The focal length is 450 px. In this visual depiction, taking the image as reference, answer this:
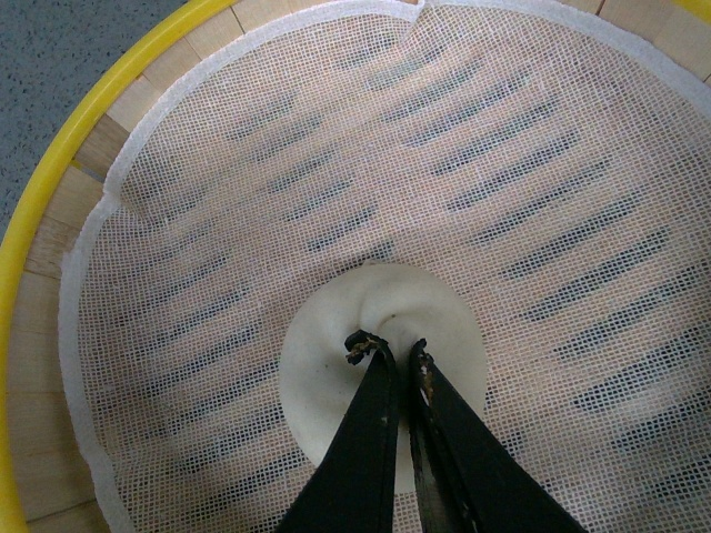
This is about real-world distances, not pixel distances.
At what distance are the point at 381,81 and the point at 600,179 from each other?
0.080 m

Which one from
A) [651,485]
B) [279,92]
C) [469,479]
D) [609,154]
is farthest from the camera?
[279,92]

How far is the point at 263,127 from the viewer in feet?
0.524

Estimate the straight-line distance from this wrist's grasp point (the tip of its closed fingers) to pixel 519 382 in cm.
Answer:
4.3

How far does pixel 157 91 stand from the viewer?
14.2 centimetres

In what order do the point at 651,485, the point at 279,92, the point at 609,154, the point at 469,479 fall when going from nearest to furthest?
the point at 469,479 → the point at 651,485 → the point at 609,154 → the point at 279,92

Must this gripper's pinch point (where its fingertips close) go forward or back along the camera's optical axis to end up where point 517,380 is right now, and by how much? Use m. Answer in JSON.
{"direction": "forward", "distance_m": 0.021}

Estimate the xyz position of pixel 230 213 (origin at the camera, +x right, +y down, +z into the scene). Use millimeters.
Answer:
(-44, -21, 155)

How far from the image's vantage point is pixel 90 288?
14.1 cm

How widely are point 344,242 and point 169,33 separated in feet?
0.275

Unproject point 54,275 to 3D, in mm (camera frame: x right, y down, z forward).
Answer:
(-91, 1, 133)

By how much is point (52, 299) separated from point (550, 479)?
150 millimetres

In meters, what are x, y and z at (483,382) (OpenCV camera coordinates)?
(0.034, 0.029, 0.117)

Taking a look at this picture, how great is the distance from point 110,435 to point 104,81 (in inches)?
4.19

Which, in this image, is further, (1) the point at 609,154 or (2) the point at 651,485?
(1) the point at 609,154

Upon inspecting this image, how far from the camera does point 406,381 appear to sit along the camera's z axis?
87 millimetres

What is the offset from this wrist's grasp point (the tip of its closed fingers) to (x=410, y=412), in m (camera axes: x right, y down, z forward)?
(0.002, 0.005, -0.017)

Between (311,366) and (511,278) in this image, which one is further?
(511,278)

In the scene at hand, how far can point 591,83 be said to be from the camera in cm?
13.8

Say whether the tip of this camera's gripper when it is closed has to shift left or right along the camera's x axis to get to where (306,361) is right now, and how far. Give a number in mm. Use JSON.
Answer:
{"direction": "left", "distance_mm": 21}

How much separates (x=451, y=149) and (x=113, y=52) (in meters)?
0.193

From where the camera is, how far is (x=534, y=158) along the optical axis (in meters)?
0.142

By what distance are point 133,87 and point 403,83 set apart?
8.9cm

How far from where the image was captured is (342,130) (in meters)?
0.156

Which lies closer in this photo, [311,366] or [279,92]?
[311,366]

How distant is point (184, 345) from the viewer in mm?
144

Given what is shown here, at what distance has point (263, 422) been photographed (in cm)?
13.3
